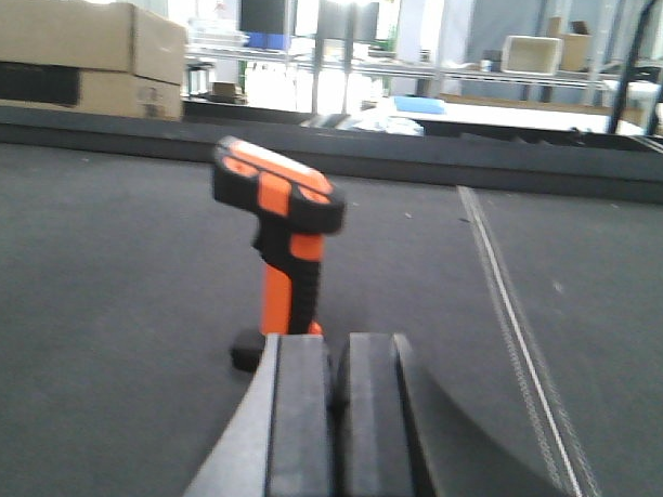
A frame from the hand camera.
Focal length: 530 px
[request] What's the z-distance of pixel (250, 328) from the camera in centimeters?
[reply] roughly 51.8 centimetres
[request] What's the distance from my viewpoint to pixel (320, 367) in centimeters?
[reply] roughly 10.4 centimetres
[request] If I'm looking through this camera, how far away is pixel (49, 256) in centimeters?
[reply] roughly 64.4 centimetres
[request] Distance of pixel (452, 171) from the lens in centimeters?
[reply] roughly 103.1 centimetres
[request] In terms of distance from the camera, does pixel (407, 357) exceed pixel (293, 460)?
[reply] yes
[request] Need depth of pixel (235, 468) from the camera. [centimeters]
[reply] roughly 8.2 centimetres
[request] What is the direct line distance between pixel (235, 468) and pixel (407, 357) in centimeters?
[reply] roughly 4.1 centimetres
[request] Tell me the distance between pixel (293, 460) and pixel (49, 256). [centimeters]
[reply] roughly 64.9 centimetres
